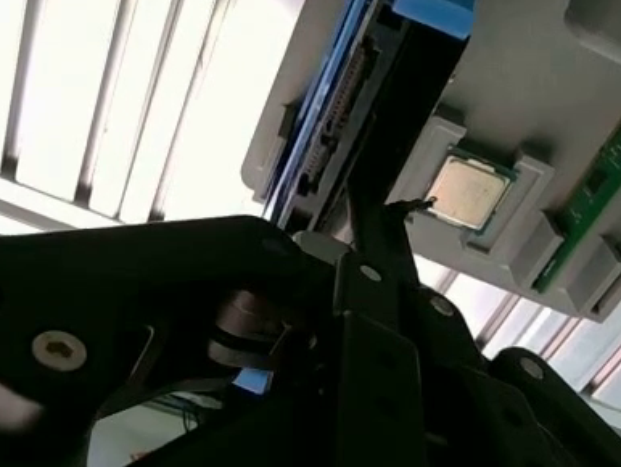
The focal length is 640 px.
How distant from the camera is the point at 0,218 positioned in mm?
349

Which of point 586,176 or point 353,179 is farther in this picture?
point 586,176

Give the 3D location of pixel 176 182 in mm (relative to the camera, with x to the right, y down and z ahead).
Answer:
(-70, -26, 334)

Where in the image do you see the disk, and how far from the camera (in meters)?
[343, 87], 0.149 meters

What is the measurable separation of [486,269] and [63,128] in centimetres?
22.9

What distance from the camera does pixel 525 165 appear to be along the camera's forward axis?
298 mm

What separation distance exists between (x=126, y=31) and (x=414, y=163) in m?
0.146

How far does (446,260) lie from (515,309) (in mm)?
56

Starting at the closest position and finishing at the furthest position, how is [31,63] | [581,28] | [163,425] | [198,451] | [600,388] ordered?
[198,451] < [581,28] < [31,63] < [600,388] < [163,425]

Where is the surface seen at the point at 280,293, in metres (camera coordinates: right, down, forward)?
(-0.005, 0.010, 0.107)

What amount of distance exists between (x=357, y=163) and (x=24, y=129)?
0.767 feet

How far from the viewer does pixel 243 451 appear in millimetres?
75

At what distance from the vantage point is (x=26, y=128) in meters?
0.325

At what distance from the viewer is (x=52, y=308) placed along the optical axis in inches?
3.10

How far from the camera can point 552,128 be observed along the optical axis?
0.979ft

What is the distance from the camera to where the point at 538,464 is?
8.3 centimetres

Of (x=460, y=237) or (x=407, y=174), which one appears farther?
(x=460, y=237)

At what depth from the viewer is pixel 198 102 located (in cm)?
31.2
